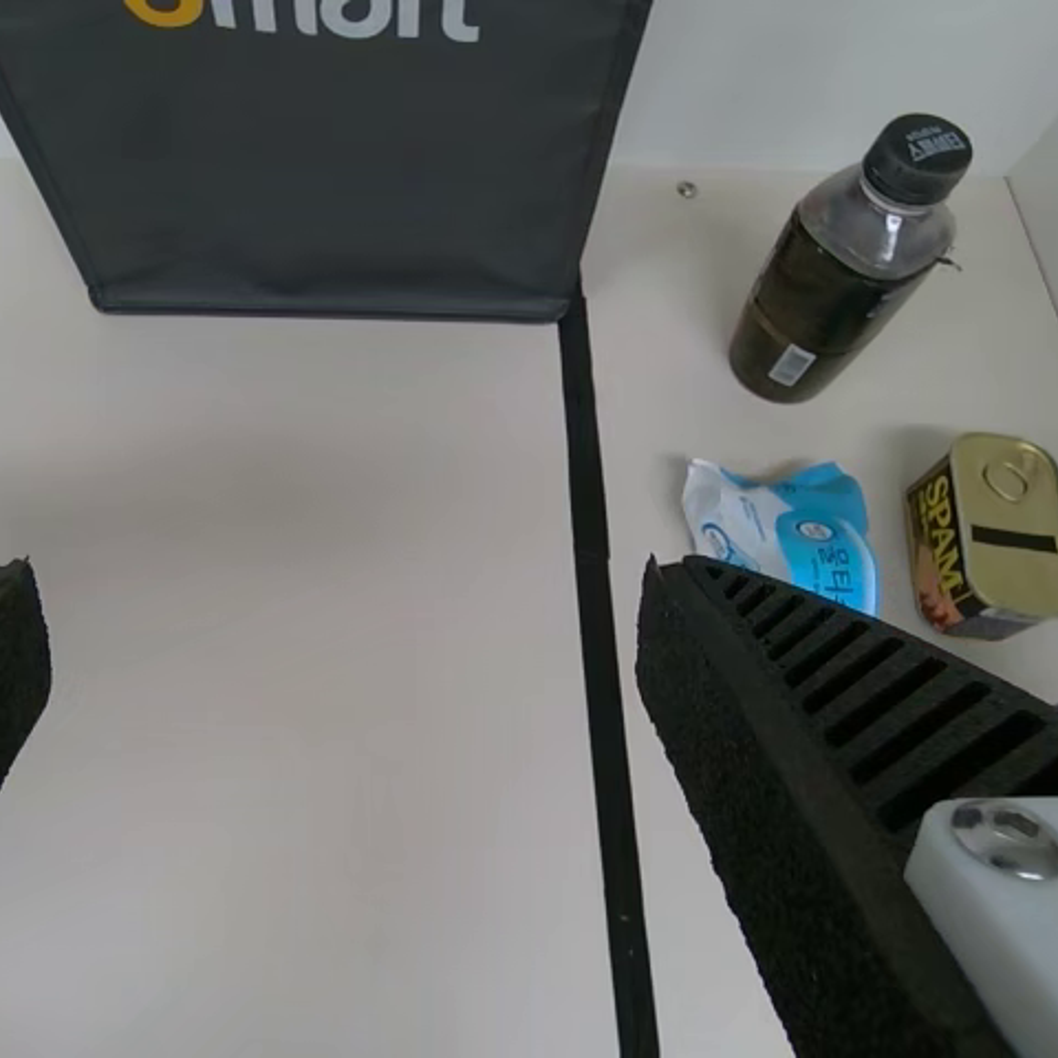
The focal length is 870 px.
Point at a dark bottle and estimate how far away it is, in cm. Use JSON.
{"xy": [834, 276], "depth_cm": 43.5}
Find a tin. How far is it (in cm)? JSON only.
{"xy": [992, 536], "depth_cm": 44.3}
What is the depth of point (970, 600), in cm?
43.5
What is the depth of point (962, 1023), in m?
0.054
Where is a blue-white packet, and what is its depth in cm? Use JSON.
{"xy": [787, 530], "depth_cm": 43.1}
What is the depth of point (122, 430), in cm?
50.8
